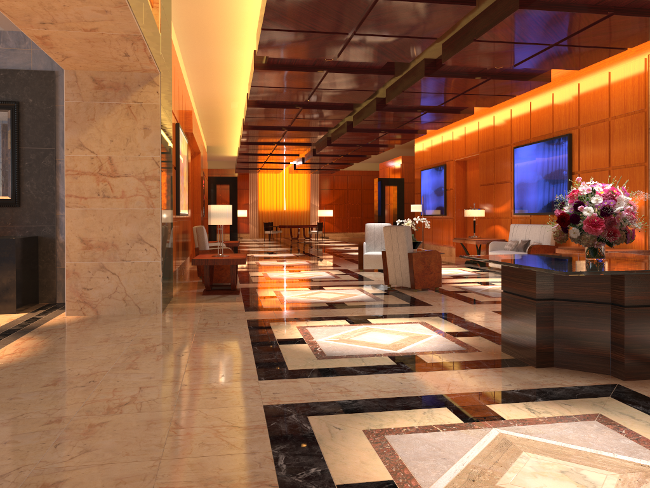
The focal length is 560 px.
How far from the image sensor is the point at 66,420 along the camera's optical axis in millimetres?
3024

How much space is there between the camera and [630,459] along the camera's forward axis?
252cm

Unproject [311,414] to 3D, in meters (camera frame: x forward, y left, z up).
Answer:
(3.10, 0.07, -1.06)

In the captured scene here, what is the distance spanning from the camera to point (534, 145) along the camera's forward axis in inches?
443

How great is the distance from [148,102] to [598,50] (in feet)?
19.0

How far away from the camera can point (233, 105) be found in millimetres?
15495

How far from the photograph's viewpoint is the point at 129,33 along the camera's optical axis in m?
5.02

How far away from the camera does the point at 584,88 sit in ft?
32.0

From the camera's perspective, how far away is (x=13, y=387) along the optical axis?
11.8 feet

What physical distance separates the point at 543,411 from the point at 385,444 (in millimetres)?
1033

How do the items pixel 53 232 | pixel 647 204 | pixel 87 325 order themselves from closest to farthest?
1. pixel 87 325
2. pixel 53 232
3. pixel 647 204

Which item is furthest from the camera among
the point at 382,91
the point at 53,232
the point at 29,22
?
the point at 382,91

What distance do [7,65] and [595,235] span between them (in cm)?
703

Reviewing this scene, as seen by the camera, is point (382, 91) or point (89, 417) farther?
point (382, 91)

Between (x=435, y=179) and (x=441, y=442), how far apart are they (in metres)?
14.3

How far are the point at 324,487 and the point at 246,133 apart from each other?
12.9 metres

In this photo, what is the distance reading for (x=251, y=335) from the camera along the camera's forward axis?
5211 millimetres

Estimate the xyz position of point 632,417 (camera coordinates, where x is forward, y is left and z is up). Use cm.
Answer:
(304, -166, -106)

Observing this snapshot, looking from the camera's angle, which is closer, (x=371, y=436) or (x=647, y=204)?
(x=371, y=436)

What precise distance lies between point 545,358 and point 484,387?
75 cm

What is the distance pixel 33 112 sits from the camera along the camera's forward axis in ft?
23.5

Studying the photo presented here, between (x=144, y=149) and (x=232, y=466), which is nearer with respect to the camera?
(x=232, y=466)

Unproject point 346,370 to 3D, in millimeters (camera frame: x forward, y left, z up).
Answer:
(3988, -155, -1057)
